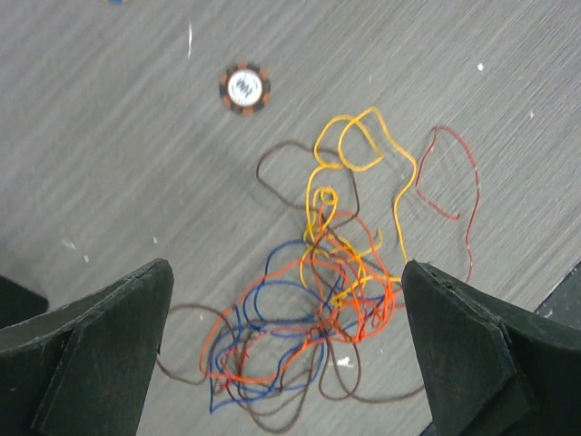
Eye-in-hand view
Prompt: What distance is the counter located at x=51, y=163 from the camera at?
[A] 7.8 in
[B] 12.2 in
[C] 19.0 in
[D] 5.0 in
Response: B

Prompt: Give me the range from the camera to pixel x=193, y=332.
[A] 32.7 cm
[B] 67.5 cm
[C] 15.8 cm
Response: A

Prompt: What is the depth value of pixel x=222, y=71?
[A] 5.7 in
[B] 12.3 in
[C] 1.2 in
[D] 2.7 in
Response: B

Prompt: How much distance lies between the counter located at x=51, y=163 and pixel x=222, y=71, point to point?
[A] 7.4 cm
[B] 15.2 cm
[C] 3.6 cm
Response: B

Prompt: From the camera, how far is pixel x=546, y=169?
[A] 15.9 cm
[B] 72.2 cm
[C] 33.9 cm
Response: C

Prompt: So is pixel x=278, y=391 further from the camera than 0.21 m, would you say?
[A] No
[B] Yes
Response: B

